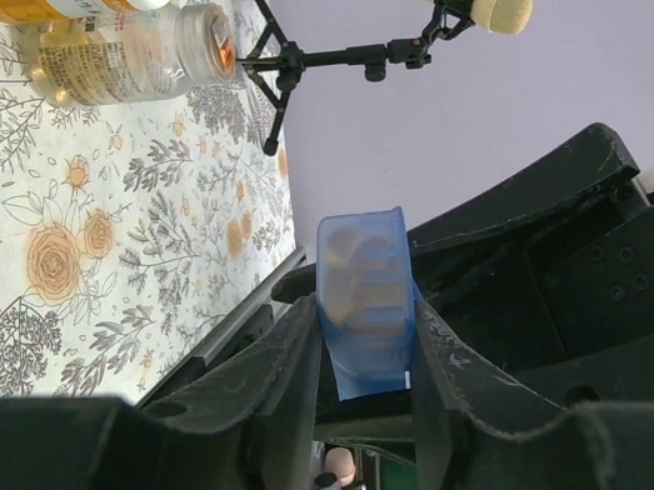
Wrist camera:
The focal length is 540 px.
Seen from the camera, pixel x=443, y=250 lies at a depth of 0.17 m.
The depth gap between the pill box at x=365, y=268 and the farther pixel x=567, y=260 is 0.05 m.
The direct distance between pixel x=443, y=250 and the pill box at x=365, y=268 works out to 0.05 m.
